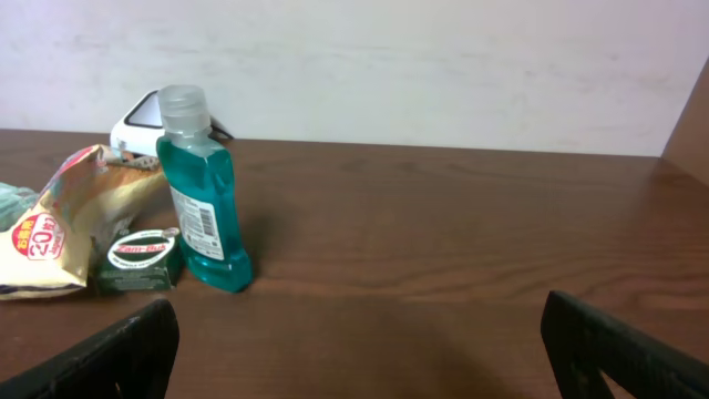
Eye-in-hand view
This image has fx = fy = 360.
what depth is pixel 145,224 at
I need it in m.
Its depth is about 0.399 m.
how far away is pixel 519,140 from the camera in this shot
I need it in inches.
I'd estimate 24.2 in.
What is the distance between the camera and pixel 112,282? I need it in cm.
30.5 cm from the camera.
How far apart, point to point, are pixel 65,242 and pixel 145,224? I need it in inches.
Roughly 4.9 in.
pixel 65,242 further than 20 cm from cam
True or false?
True
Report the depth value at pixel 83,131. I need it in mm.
It's roughly 608 mm from the lens.
